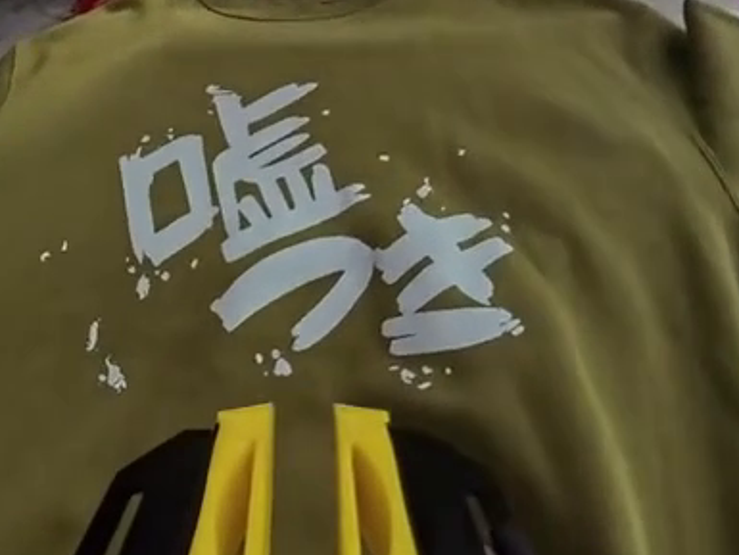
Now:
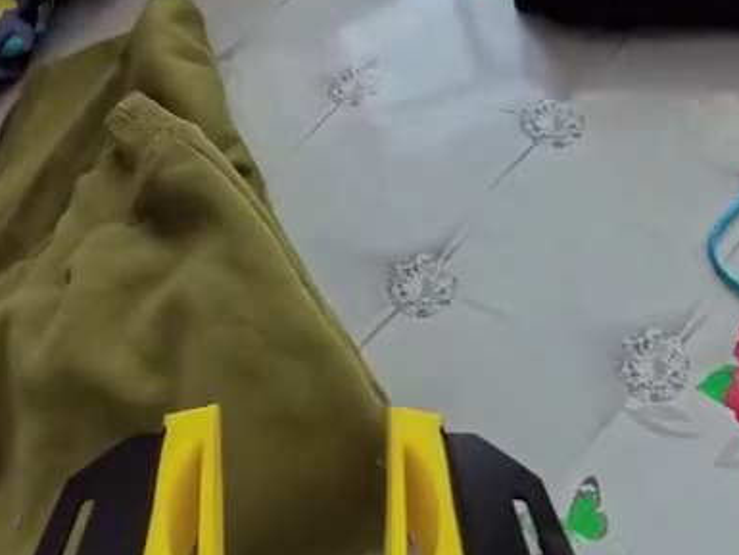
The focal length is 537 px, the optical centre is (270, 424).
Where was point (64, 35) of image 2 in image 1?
out of view
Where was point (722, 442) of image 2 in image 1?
out of view
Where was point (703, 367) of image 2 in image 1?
out of view
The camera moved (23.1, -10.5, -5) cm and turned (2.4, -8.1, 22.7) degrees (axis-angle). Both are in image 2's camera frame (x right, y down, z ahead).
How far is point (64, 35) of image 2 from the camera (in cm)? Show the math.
Match in image 1: out of view, so can't triangulate
Estimated depth ≈ 43.6 cm
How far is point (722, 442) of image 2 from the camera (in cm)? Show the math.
Match in image 1: out of view, so can't triangulate
Estimated depth ≈ 17.9 cm
